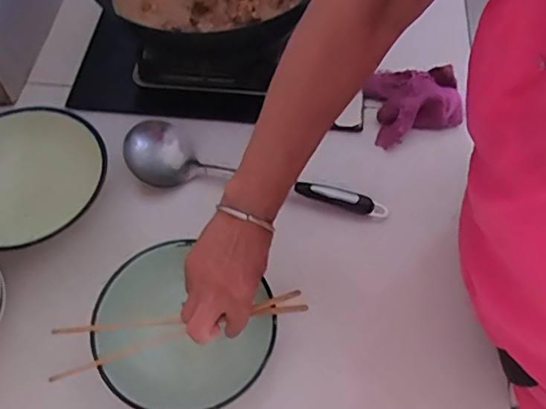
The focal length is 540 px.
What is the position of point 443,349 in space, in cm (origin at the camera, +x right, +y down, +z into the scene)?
(23.5, 20.0, 74.7)

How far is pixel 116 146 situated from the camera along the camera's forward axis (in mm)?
662

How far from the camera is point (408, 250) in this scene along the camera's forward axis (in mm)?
783

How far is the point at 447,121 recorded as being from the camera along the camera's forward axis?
72.4cm

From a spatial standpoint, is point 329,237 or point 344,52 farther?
point 329,237

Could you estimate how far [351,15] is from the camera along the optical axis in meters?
0.41

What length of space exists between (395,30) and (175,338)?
0.34m

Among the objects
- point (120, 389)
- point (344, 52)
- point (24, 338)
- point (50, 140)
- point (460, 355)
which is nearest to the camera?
point (344, 52)

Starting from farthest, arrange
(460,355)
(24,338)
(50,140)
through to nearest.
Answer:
(460,355), (50,140), (24,338)

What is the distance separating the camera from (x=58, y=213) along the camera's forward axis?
68.3 cm

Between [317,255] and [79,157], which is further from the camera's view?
[317,255]

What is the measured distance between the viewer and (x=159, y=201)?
0.66m

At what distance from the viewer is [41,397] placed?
57.6cm

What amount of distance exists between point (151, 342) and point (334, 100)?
0.29 metres

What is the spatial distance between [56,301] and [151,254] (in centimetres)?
11.9

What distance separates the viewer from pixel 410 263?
78.0cm

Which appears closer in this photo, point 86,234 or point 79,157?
point 86,234

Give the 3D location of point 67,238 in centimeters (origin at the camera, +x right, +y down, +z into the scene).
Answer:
(-22.6, 3.7, 59.5)

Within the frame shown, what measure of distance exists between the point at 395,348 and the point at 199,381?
1.080ft

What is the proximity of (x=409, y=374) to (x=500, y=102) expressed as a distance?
512 mm

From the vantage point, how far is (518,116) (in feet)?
1.01

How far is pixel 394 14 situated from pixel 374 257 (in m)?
0.43

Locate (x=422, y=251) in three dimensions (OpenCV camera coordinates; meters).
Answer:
(0.216, 0.068, 0.782)
